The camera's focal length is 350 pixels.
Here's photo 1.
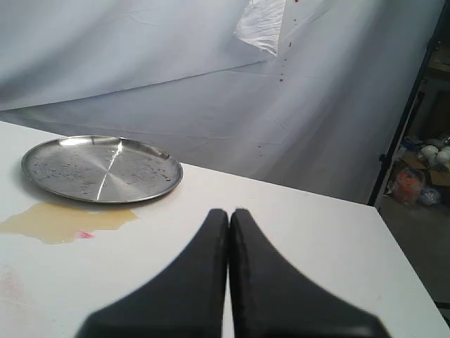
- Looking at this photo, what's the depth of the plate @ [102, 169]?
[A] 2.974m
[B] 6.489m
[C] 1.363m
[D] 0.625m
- [D]
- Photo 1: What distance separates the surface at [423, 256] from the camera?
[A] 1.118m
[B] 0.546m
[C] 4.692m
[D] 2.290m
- [D]
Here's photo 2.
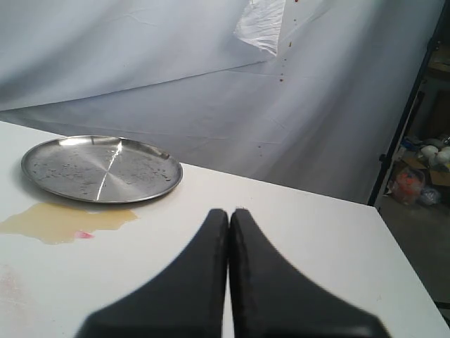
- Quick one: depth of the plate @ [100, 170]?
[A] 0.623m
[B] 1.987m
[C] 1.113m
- [A]
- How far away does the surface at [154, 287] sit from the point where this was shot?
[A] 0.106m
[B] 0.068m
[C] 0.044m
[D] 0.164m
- [B]
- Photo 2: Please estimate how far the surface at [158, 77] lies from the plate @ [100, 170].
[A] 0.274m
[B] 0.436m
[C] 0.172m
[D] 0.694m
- [D]
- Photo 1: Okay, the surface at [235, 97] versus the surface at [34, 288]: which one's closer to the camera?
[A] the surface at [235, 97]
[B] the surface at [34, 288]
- [B]
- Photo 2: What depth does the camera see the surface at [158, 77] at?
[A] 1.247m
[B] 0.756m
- [A]
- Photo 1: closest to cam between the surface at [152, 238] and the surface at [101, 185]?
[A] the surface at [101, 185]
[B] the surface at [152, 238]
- [B]
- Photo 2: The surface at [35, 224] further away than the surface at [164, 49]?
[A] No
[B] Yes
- [A]
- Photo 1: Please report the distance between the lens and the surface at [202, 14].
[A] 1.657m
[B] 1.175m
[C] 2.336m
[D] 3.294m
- [B]
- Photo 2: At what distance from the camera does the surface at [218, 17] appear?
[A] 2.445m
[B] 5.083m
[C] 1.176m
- [C]
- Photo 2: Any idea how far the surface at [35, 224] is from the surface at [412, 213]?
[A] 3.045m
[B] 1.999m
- [A]
